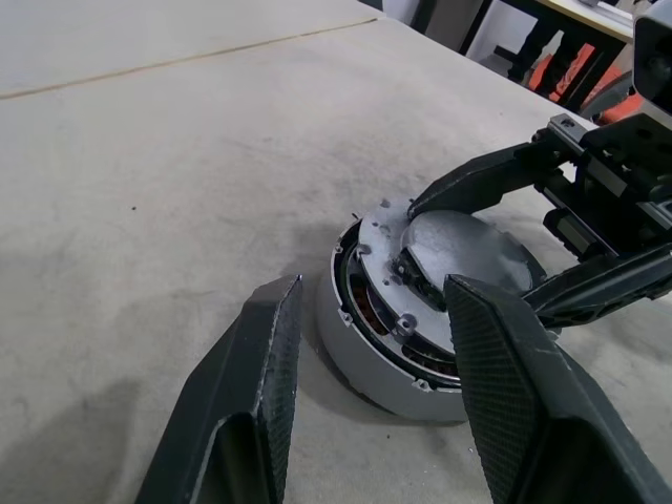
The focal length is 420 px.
does the motor housing at 357,357 sit further than 6 centimetres away from the lens
=> Yes
Give me the range from the camera to the spot at pixel 32,487. Round it. Don't use digits.
=> Ten centimetres
Quick one: the spot at pixel 470,206 or the spot at pixel 426,351, which is farther out from the camera?
=> The spot at pixel 470,206
What distance separates the spot at pixel 437,112 from the camera? Round it. Don't use digits.
=> Thirty-five centimetres
Give me the depth of the spot at pixel 626,158. Round it. Don't use digits.
=> Sixteen centimetres
What is the distance between the camera and the spot at pixel 140,248? Round it. Don't use digits.
=> Sixteen centimetres
How far is the spot at pixel 418,417 from where the picture was taken? Round it. Don't use digits.
=> Fourteen centimetres
